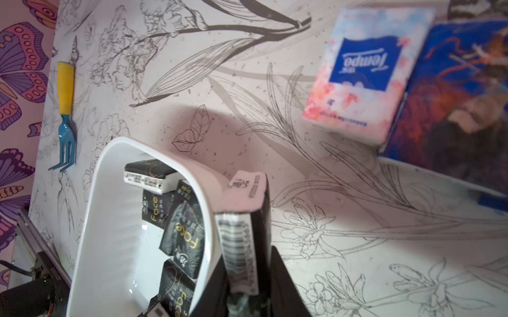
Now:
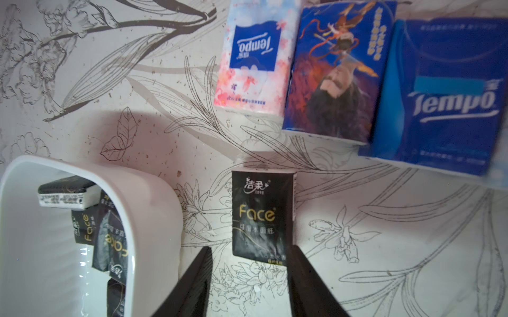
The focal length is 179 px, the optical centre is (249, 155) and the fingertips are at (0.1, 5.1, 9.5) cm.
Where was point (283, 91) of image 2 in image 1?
[392, 115]
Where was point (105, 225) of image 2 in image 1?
[178, 214]
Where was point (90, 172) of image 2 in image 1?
[178, 164]
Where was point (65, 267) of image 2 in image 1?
[129, 237]
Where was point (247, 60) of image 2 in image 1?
[352, 76]
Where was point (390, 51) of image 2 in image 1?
out of view
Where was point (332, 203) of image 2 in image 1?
[426, 251]
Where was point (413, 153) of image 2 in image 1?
out of view
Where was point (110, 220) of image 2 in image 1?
[184, 210]
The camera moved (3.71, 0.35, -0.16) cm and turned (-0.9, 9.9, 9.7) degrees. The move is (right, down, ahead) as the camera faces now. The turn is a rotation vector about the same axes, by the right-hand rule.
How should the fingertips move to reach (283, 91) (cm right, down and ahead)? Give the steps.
Match in image 1: (392, 115)
Lens distortion: small
Corrected for the turn = (392, 115) rotated by (0.9, -9.9, -9.7) degrees = (340, 98)
Disparity in x = 340 - 283 = 57 px
Pixels from centre = 340 - 249 = 91 px
Depth = (focal length * move right - pixels from centre * move ahead) / disparity = (179 * 3.71 - 91 * (-0.16)) / 57 = (664.09 - (-14.56)) / 57 = 678.65 / 57 = 11.9 cm
Right of the camera: about 2.2 cm
Down from the camera: about -4.0 cm
From the fingertips = (right, down, depth) - fingertips = (2.2, -4.0, 11.9) - (0.1, 5.1, 9.5) = (2.1, -9.1, 2.4) cm
Would closing now pinch that exact spot? no
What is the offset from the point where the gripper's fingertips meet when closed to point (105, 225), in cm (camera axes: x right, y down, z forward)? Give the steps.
Match in image 1: (178, 214)
Lens distortion: small
Corrected for the turn = (178, 214) rotated by (0.9, -9.9, -9.7) degrees = (152, 230)
Disparity in x = 152 - 105 = 47 px
Pixels from centre = 152 - 249 = -97 px
Depth = (focal length * move right - pixels from centre * move ahead) / disparity = (179 * 3.71 - (-97) * (-0.16)) / 47 = (664.09 - 15.52) / 47 = 648.57 / 47 = 13.8 cm
Right of the camera: about -11.2 cm
Down from the camera: about 5.1 cm
From the fingertips = (right, down, depth) - fingertips = (-11.2, 5.1, 13.8) - (0.1, 5.1, 9.5) = (-11.3, 0.0, 4.3) cm
Would closing now pinch that exact spot? no
